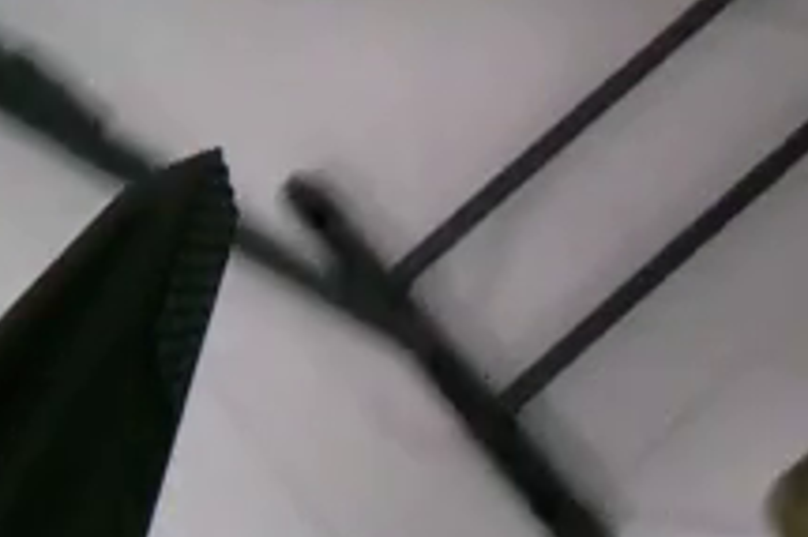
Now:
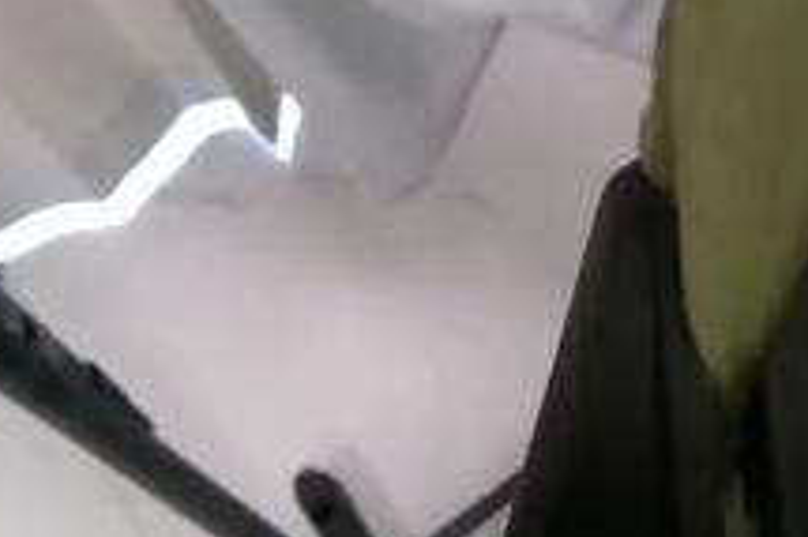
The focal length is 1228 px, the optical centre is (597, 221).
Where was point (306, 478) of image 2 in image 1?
[294, 186]
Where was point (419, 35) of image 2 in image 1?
out of view
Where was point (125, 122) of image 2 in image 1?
out of view
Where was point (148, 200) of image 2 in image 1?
out of view
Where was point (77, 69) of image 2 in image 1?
out of view
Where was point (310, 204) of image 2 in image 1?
out of view
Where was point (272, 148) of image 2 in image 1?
out of view
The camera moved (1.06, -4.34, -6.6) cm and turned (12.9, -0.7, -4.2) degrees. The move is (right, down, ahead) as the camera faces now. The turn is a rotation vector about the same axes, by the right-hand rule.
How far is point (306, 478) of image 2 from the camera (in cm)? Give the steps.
Same point in image 1: (294, 186)
Lens distortion: small
Without the rotation = (294, 186) rotated by (-12.9, 0.7, 4.2) degrees = (298, 443)
Disparity in y = 443 − 478 = -35 px
Pixels from centre = 443 − 221 = 222 px
Depth = (focal length × move down − pixels from centre × move ahead) ÷ disparity = (1228 × (-4.34) − 222 × (-6.6)) ÷ (-35) = (-5329.52 − (-1465.2)) ÷ (-35) = -3864.32 ÷ (-35) = 110.4 cm
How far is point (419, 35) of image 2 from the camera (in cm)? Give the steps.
Same point in image 1: out of view, so can't triangulate
Depth ≈ 67.2 cm
